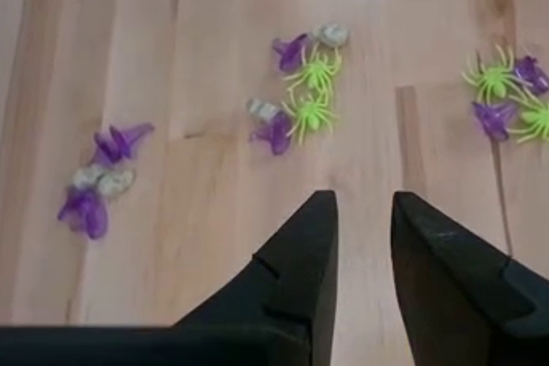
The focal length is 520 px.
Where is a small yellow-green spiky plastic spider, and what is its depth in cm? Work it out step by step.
Position in the image: (493, 79)
Edges: (475, 87), (514, 62)
Apparent size = √((514 − 475)² + (87 − 62)²) = 46 px
Real size ≈ 2.2 cm
Depth = focal length × real size / apparent size = 520 × 2.2 / 46 = 24.9 cm
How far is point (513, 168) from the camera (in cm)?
24.1
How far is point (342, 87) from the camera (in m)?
0.278
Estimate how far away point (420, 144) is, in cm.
25.6
